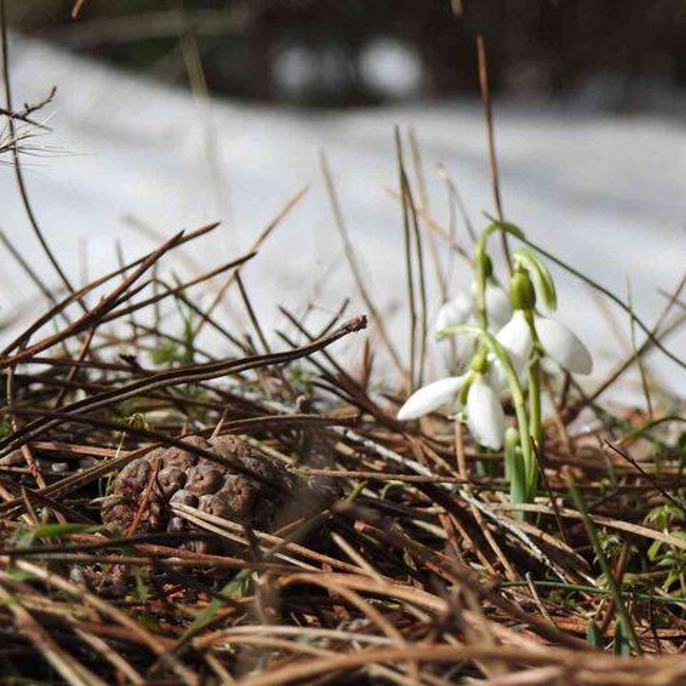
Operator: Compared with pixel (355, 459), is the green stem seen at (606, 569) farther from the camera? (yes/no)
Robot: No
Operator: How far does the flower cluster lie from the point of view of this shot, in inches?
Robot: About 18.6 inches
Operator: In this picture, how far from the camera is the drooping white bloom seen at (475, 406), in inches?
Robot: About 18.8 inches
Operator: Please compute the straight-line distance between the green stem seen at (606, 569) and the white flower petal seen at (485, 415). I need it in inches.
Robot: About 3.3 inches
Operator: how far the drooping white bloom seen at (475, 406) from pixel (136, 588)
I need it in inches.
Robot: About 4.3 inches
